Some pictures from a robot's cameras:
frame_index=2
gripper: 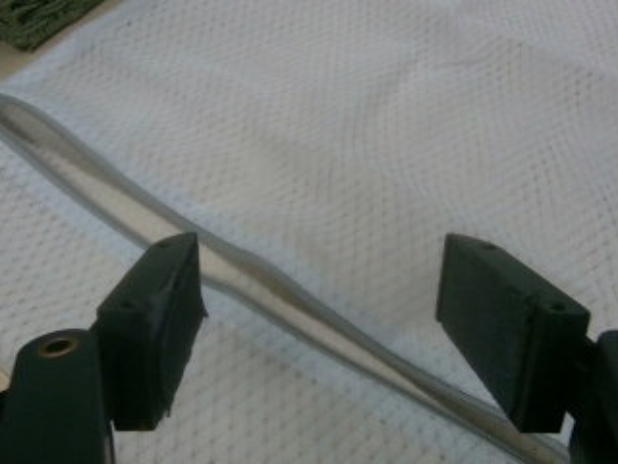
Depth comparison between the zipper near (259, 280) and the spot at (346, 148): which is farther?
the spot at (346, 148)
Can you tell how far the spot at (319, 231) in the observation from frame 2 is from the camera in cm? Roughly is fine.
19 centimetres
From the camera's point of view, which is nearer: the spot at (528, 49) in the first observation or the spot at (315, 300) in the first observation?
the spot at (315, 300) in the first observation
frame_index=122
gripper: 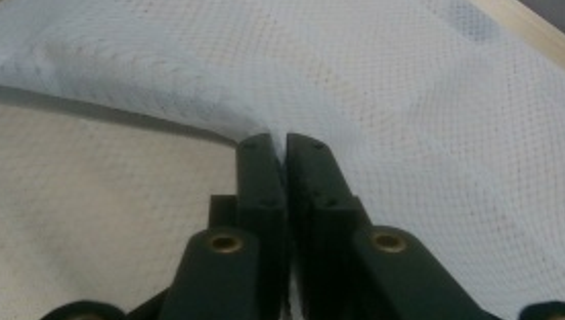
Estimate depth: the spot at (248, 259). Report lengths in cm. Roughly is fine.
7 centimetres
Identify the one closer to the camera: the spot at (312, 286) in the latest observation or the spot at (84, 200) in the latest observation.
the spot at (312, 286) in the latest observation
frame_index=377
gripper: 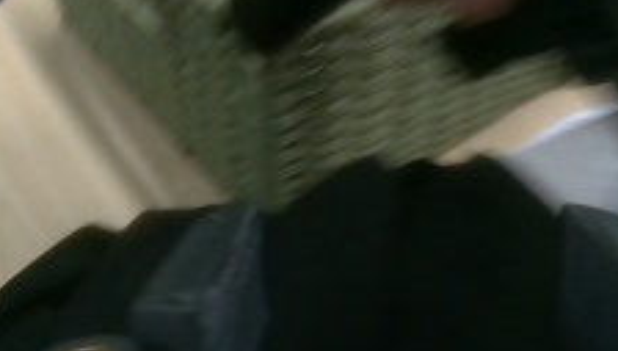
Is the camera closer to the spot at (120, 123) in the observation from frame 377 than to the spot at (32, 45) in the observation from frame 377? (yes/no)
yes
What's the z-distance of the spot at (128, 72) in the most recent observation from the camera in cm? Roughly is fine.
37 centimetres
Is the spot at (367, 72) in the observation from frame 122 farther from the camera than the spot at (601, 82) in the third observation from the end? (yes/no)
yes
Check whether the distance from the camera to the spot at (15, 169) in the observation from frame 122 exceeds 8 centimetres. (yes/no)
yes
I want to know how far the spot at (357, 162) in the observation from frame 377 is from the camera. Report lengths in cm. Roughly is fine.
30 centimetres
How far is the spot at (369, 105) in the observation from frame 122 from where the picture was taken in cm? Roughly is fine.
30 centimetres
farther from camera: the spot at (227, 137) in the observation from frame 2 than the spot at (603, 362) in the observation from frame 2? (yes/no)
yes
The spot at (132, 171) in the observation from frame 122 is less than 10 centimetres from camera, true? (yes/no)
no
